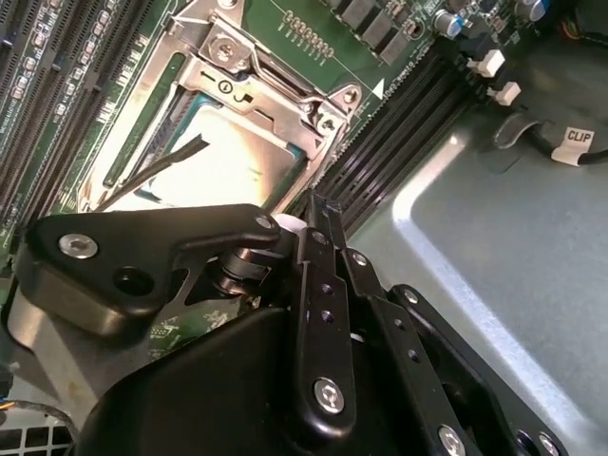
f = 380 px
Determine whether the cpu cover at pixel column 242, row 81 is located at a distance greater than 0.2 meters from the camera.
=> no
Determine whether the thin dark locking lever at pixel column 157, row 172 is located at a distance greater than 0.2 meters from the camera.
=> no
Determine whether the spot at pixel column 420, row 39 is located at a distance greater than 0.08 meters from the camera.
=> yes
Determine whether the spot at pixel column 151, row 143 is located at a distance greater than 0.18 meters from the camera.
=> no
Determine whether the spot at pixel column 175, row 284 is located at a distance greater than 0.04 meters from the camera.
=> yes
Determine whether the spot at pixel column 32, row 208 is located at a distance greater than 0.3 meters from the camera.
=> no
